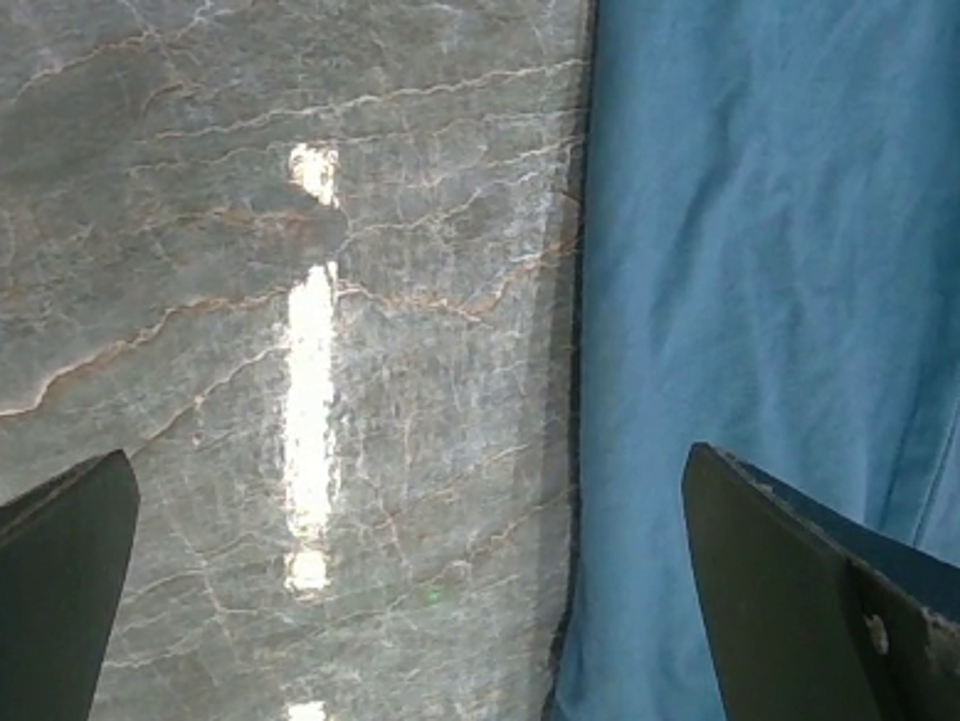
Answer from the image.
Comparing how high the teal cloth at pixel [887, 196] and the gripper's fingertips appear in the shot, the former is higher.
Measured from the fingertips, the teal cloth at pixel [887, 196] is 18 centimetres away.
